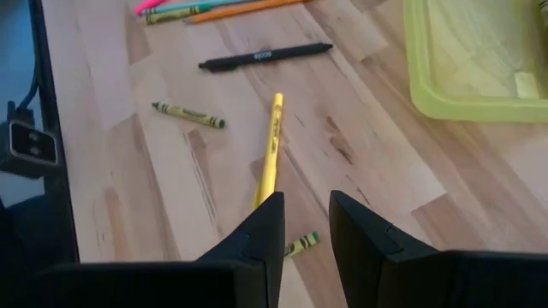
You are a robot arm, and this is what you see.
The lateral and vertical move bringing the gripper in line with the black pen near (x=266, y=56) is 0.02 meters to the left and 0.05 meters up.
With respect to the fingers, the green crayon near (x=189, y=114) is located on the left.
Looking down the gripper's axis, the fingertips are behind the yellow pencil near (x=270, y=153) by 0.13 meters.
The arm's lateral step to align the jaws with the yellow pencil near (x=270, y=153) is 0.02 meters to the left.
